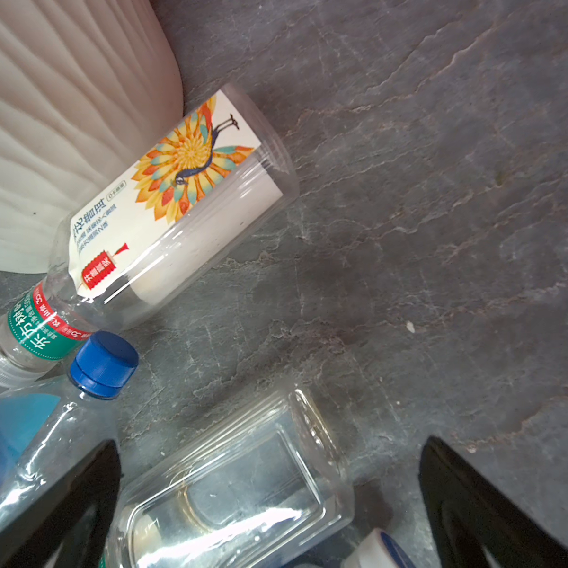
After rotating the picture a whole turn, is the peacock-labelled bottle near column 212, row 180 on the left or right of the blue-capped bottle near column 45, row 422? Return JSON.
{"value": "right"}

Reading the photo left to right like a line of English text, do you come to the peacock label near column 174, row 176 before or after the photo's centre? Return JSON.
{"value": "before"}

If a hand at the photo's centre reaches for the blue-capped bottle near column 45, row 422, does it go right or left? Return JSON.
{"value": "left"}

If a marble started at the peacock label near column 174, row 176 and rolled straight toward the right edge of the photo, would it cross the photo's centre line? Return JSON.
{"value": "yes"}

